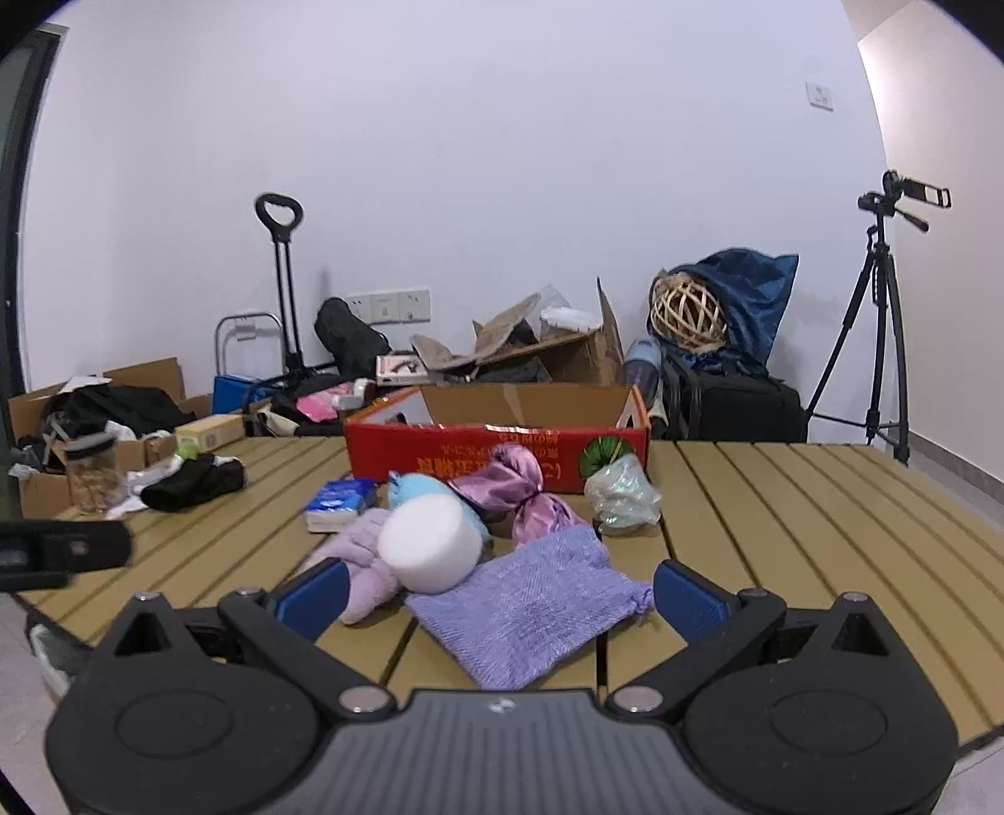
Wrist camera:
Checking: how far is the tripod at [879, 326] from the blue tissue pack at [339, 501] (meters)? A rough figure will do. Roughly 1.15 meters.
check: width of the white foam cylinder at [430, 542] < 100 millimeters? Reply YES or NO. YES
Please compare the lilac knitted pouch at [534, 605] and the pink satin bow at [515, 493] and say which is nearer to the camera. Going with the lilac knitted pouch.
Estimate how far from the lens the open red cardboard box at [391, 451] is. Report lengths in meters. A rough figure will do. I'd say 0.51 meters.
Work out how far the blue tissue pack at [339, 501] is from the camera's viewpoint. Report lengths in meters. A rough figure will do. That's 0.41 meters.
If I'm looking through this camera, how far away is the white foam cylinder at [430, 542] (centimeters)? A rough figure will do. It's 27 centimeters away.
